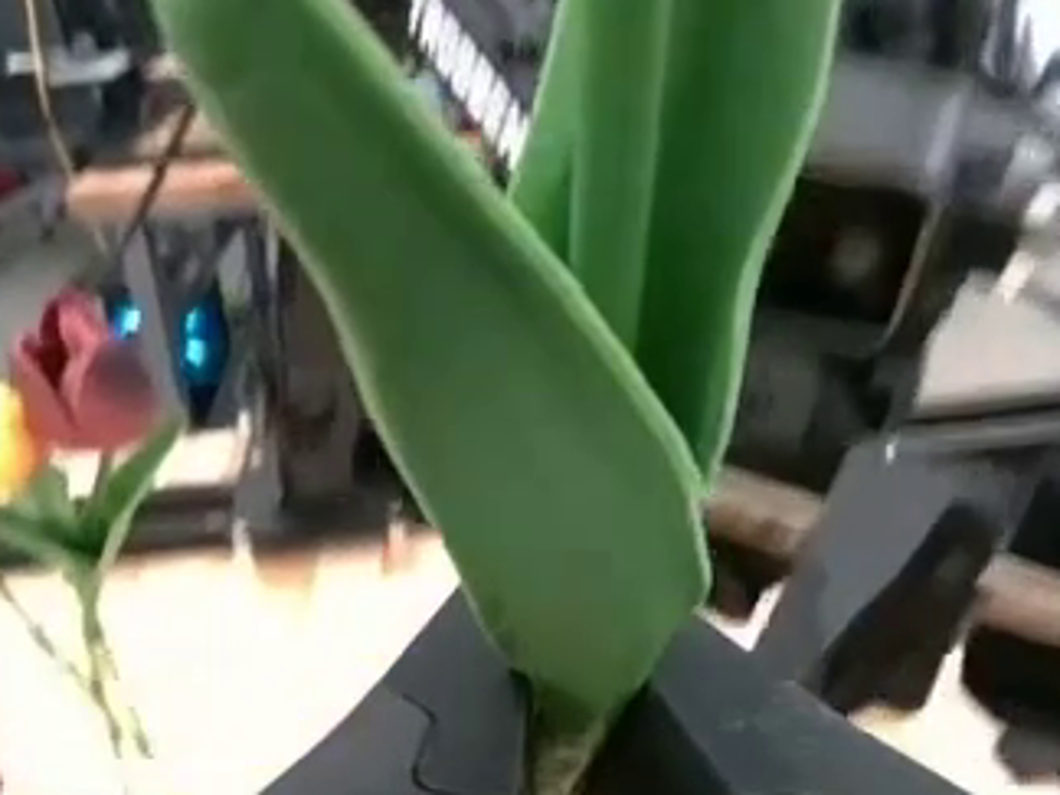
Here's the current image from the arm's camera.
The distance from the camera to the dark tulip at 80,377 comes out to 28 centimetres.
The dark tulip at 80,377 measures 3 centimetres across.
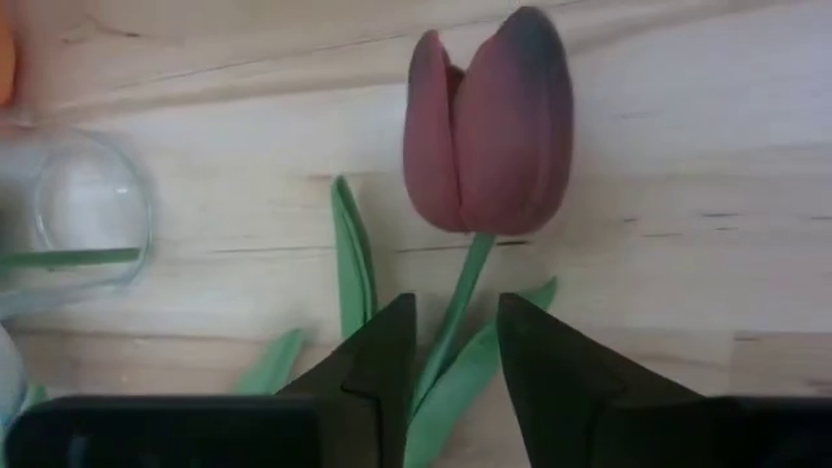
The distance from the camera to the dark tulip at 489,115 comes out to 9 centimetres.
